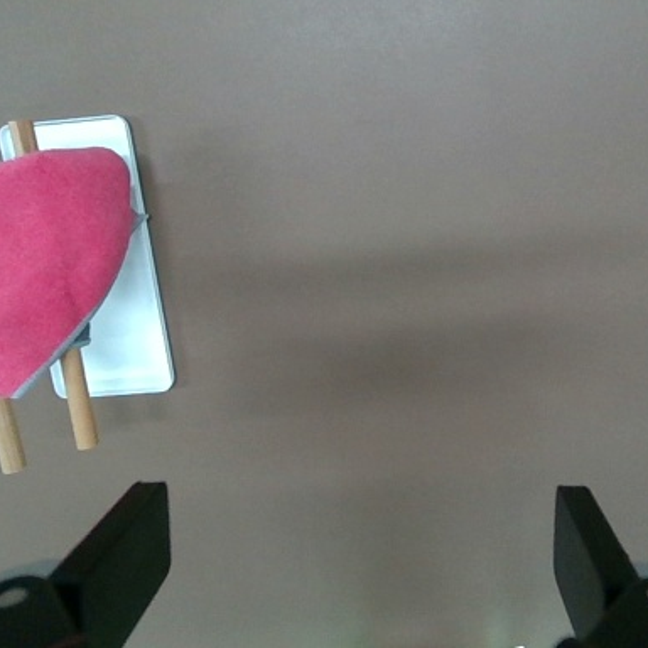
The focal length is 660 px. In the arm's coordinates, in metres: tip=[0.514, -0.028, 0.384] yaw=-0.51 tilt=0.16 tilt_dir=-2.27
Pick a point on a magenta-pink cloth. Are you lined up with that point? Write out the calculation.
Magenta-pink cloth: at (22, 262)
Spot straight below the gripper: (408, 209)
Error right in the image ~ -0.259 m
Error up in the image ~ -0.010 m
Image right, in the arm's axes = (cos(yaw), sin(yaw)) = (cos(-0.51), sin(-0.51)) = (0.873, -0.488)
Image up, in the arm's axes = (-sin(yaw), cos(yaw)) = (0.488, 0.873)
Move = error right * image right + error up * image up = -0.259 * (0.873, -0.488) + (-0.010) * (0.488, 0.873) = (-0.231, 0.118) m
Target = tip + move = (0.514, -0.028) + (-0.231, 0.118) = (0.283, 0.090) m
Distance to move = sqrt((-0.231)**2 + 0.118**2) = 0.259 m
Lined up (within 0.02 m)? 0.259 >= 0.02, so no
